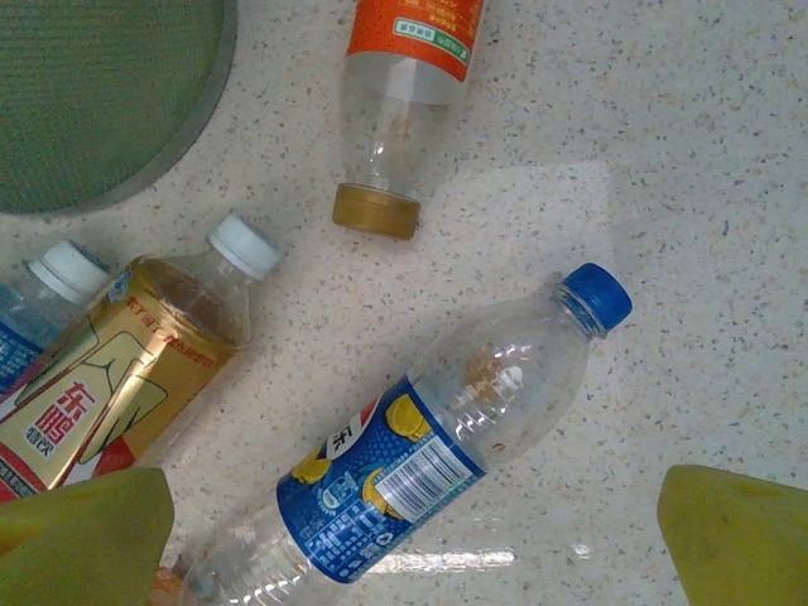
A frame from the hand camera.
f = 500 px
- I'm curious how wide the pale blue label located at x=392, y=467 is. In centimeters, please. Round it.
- 5 cm
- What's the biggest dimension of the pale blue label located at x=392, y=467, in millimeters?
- 75 mm
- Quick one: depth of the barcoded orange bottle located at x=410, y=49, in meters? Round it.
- 0.20 m
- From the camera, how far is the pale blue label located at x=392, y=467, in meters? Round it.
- 0.20 m
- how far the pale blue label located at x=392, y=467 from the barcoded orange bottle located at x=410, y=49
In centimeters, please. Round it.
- 17 cm
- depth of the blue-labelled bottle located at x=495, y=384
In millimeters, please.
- 201 mm
